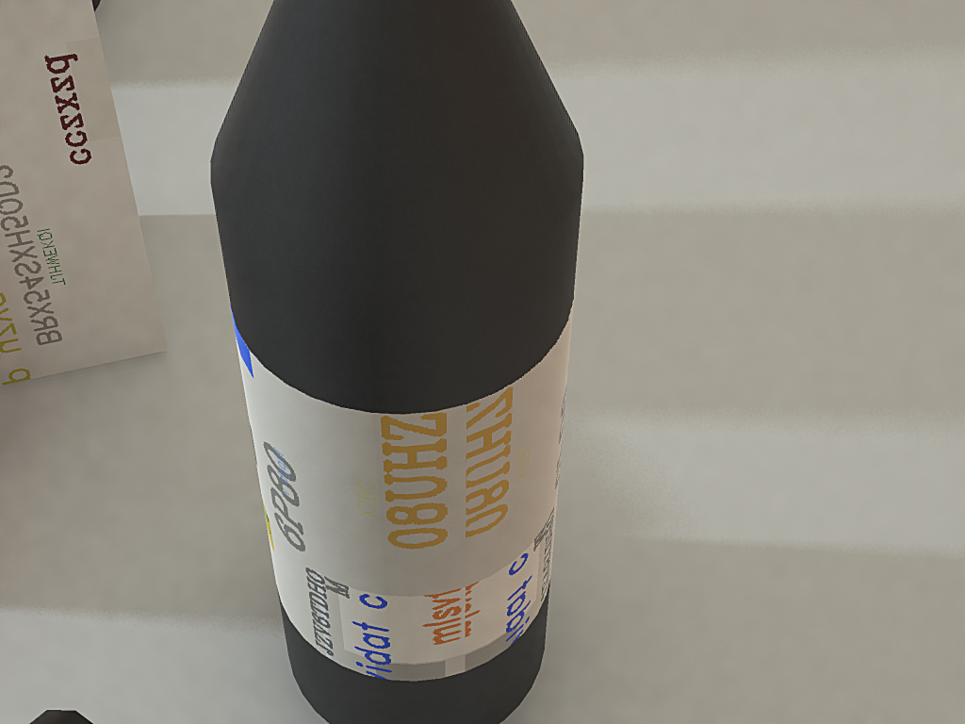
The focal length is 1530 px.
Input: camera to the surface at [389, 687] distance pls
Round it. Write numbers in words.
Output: sixteen inches
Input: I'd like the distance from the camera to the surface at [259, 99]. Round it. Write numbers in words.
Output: eleven inches
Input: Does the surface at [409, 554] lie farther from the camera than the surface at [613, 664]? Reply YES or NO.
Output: NO
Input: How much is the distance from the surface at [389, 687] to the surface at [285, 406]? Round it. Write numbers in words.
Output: four inches
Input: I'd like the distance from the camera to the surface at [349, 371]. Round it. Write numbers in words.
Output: twelve inches
